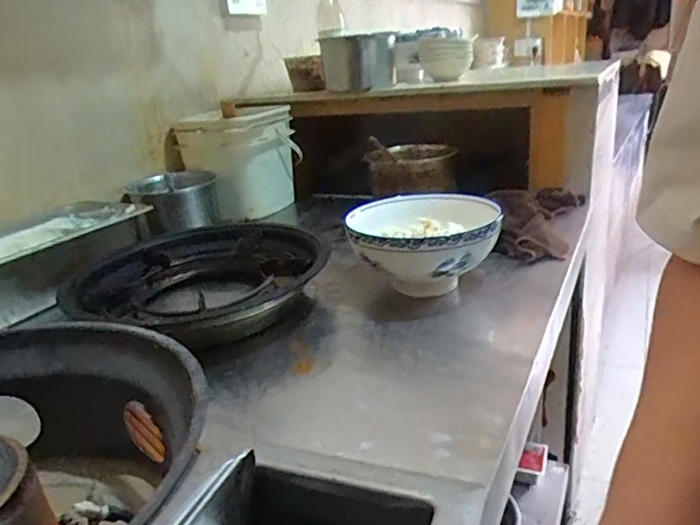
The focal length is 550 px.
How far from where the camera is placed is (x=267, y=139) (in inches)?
42.60

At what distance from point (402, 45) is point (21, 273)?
83.2cm

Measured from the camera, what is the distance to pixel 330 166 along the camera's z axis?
4.009 ft

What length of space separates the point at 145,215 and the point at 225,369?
1.272ft

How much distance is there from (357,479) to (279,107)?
3.232 feet

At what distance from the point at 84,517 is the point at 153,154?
2.911 feet

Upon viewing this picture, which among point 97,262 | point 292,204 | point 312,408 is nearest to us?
point 312,408

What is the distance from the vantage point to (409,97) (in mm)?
1012

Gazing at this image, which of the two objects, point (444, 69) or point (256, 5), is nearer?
point (444, 69)

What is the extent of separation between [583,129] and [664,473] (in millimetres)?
843

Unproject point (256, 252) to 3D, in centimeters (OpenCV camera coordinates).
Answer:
(-14.6, -1.6, 86.9)

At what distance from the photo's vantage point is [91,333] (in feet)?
1.445

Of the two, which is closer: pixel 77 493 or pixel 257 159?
pixel 77 493

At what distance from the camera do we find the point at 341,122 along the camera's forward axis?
1226 millimetres

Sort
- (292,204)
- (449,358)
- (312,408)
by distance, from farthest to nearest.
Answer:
(292,204)
(449,358)
(312,408)

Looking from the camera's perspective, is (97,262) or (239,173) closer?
(97,262)

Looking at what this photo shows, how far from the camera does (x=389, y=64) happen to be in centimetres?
113.6

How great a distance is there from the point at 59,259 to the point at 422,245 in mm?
487

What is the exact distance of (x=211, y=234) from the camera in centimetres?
84.9

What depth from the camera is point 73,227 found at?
91.6 centimetres

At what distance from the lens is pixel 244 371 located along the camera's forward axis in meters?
0.574

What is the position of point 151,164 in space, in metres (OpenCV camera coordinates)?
(-0.398, -0.196, 1.112)

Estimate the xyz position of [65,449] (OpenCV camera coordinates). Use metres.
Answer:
(-0.236, 0.155, 0.460)
